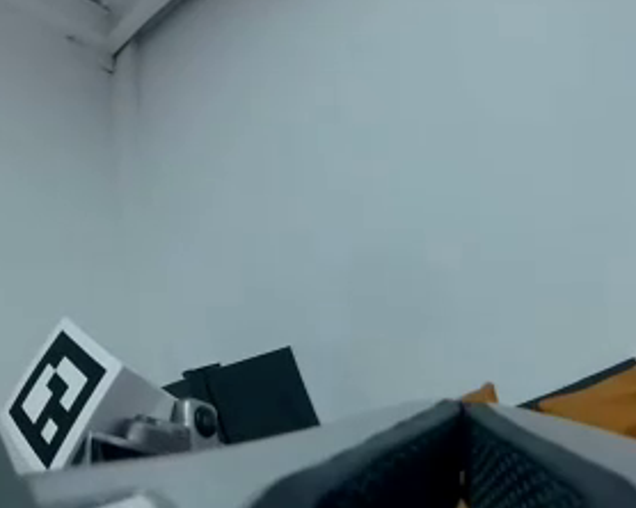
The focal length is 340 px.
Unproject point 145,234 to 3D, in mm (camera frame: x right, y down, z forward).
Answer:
(-780, -78, 1628)

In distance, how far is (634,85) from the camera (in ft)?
2.029

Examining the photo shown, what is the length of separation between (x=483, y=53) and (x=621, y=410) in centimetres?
105.4

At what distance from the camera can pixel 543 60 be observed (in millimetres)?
767

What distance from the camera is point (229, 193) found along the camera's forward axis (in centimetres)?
135.3

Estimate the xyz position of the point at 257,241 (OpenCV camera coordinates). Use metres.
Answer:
(-0.210, -0.042, 1.271)

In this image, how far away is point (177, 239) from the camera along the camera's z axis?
4.929 ft

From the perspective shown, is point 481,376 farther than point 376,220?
No

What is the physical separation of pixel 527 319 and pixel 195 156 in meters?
1.378

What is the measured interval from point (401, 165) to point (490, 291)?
0.456 m

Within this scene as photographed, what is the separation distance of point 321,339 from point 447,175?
2.105 ft

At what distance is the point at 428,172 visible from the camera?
3.114 feet

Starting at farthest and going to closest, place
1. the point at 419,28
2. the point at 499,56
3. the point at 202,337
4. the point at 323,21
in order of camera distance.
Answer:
the point at 202,337 → the point at 323,21 → the point at 419,28 → the point at 499,56

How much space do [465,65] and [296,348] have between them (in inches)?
41.48

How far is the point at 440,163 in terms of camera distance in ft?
3.054

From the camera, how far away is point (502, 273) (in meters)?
0.830

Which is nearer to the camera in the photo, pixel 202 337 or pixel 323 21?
pixel 323 21

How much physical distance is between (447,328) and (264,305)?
2.066 ft

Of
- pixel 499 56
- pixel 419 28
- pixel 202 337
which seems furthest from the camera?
pixel 202 337

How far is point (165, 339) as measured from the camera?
5.018 feet

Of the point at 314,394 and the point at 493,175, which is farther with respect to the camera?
the point at 314,394

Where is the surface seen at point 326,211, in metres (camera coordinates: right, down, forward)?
(0.023, -0.133, 1.127)

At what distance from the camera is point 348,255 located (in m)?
1.078
